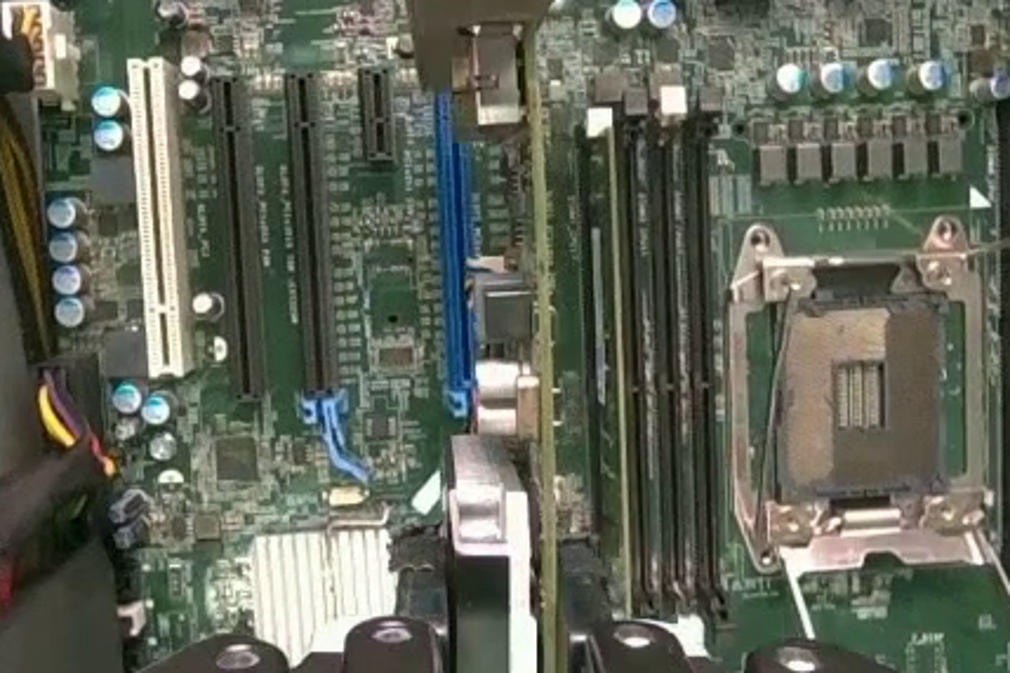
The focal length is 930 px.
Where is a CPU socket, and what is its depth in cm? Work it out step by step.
Pixel: (858, 415)
Edge pixels: (851, 254), (863, 564)
Span in the image = √((863 − 851)² + (564 − 254)²) = 310 px
Actual span ≈ 8.9 cm
Depth = focal length × actual span / span in the image = 930 × 8.9 / 310 = 26.7 cm
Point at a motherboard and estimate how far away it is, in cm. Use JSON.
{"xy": [822, 100], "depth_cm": 26.7}
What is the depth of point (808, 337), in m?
0.268
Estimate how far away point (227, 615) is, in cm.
26.9
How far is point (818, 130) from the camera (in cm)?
26.7
